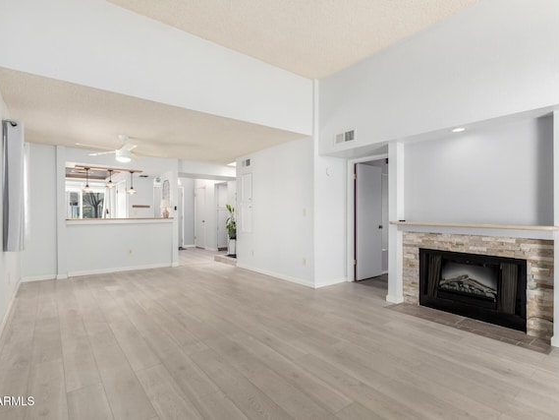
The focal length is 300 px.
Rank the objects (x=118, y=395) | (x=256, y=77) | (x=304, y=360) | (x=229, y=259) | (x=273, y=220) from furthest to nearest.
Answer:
(x=229, y=259)
(x=273, y=220)
(x=256, y=77)
(x=304, y=360)
(x=118, y=395)

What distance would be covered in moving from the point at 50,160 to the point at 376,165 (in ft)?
20.3

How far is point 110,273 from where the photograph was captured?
6.10 metres

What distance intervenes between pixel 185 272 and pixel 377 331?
423 centimetres

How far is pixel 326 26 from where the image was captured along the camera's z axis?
3551 mm

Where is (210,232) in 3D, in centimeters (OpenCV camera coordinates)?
(-228, 75, 1011)

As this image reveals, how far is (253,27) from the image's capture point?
3.59m

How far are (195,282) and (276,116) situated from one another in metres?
3.12

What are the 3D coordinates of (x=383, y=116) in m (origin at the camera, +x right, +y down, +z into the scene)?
(1.42, -1.27, 4.14)

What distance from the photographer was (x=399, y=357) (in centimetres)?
260

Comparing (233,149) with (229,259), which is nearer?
(233,149)

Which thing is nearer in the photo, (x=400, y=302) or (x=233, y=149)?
(x=400, y=302)

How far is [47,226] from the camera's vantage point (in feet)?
18.5

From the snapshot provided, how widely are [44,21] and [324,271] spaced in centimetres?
473

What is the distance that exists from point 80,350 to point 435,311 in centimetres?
392

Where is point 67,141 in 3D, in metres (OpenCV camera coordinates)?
(-3.75, -1.22, 5.39)

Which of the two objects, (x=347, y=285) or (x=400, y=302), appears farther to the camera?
(x=347, y=285)

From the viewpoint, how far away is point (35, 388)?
216 cm

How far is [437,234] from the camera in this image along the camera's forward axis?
389cm

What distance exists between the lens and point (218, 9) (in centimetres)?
327

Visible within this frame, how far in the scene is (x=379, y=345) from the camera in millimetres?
2830

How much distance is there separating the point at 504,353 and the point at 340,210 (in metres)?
3.17

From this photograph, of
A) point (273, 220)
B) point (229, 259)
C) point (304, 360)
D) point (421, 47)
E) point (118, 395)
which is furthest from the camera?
point (229, 259)
